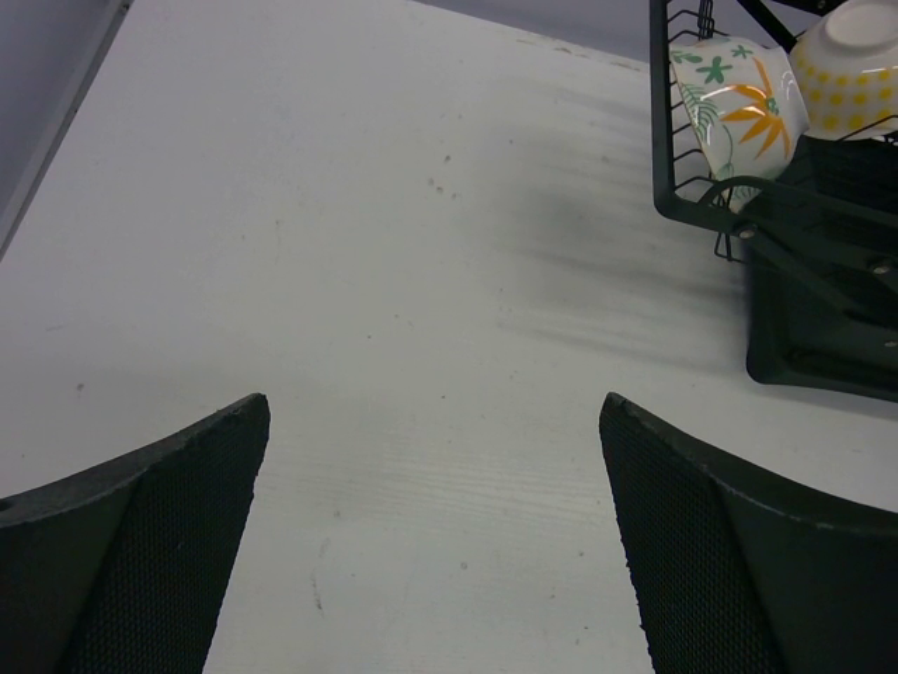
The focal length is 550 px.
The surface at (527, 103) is 0 centimeters above the work surface.
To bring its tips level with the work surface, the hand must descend 24 centimeters.
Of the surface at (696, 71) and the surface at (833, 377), the surface at (696, 71) is higher.
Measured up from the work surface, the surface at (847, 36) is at 17 centimeters.
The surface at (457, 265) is 0 centimeters above the work surface.
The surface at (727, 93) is 19 centimeters above the work surface.
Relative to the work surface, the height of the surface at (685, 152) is 15 centimeters.
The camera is 38 centimeters above the work surface.
